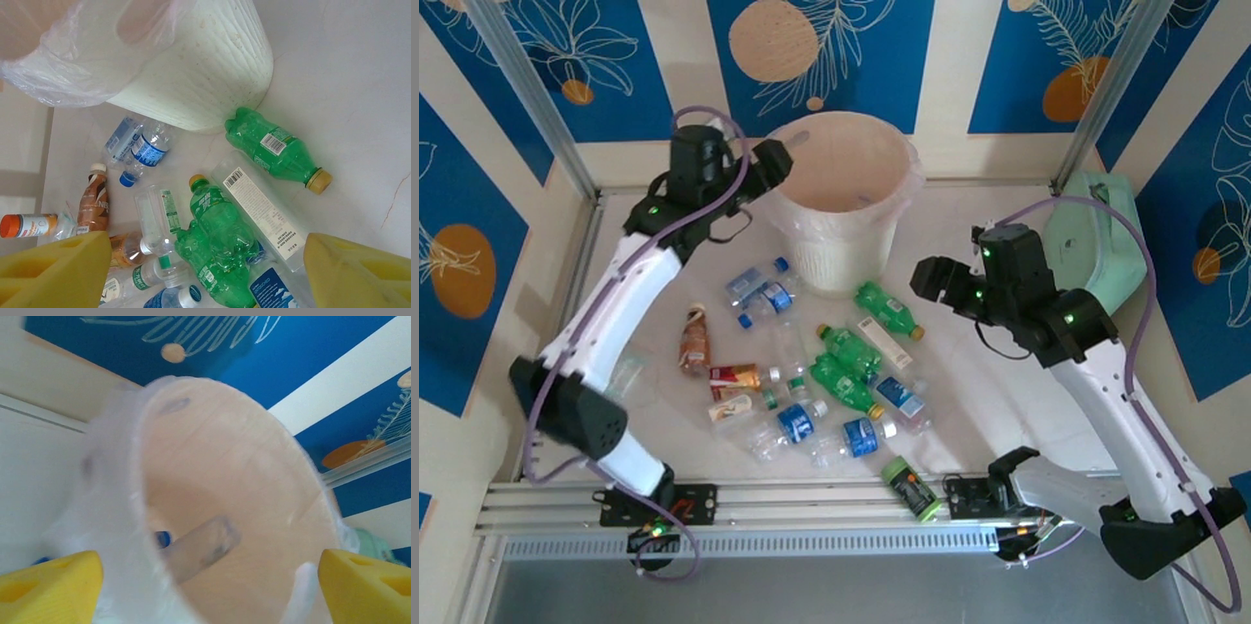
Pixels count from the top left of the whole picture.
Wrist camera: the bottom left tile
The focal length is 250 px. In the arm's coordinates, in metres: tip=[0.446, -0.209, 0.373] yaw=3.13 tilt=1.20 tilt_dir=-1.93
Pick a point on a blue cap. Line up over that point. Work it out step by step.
Blue cap: pixel (164, 539)
Where the gripper would land: (130, 589)
Gap right in the image ≈ 0.164 m
Gap up in the image ≈ 0.136 m
Image right, in the arm's axes = (cos(yaw), sin(yaw)) = (cos(3.13), sin(3.13)) = (-1.000, 0.012)
Image up, in the arm's axes = (-sin(yaw), cos(yaw)) = (-0.012, -1.000)
Move = gap right × image right + gap up × image up = 0.164 × (-1.000, 0.012) + 0.136 × (-0.012, -1.000) = (-0.166, -0.134) m
New position = tip + move = (0.446, -0.209) + (-0.166, -0.134) = (0.280, -0.343) m
Length of the move = √((-0.166)² + (-0.134)²) = 0.213 m
Already lined up (within 0.02 m)? 0.213 ≥ 0.02, so no
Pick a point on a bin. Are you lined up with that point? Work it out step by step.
Bin: pixel (251, 464)
Where the gripper would land: (130, 589)
Gap right in the image ≈ 0.167 m
Gap up in the image ≈ 0.183 m
Image right, in the arm's axes = (cos(yaw), sin(yaw)) = (cos(3.13), sin(3.13)) = (-1.000, 0.012)
Image up, in the arm's axes = (-sin(yaw), cos(yaw)) = (-0.012, -1.000)
Move = gap right × image right + gap up × image up = 0.167 × (-1.000, 0.012) + 0.183 × (-0.012, -1.000) = (-0.169, -0.181) m
New position = tip + move = (0.446, -0.209) + (-0.169, -0.181) = (0.277, -0.390) m
Length of the move = √((-0.169)² + (-0.181)²) = 0.248 m
Lined up (within 0.02 m)? 0.248 ≥ 0.02, so no
